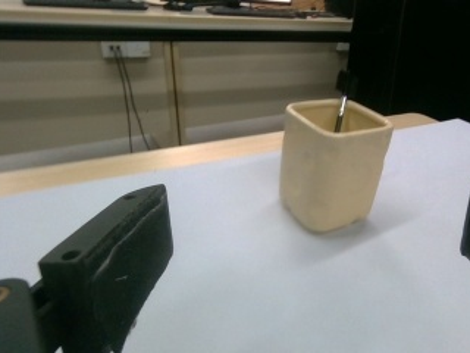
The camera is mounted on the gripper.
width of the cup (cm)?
9.5 cm

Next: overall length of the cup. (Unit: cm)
13.4 cm

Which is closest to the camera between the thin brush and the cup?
the cup

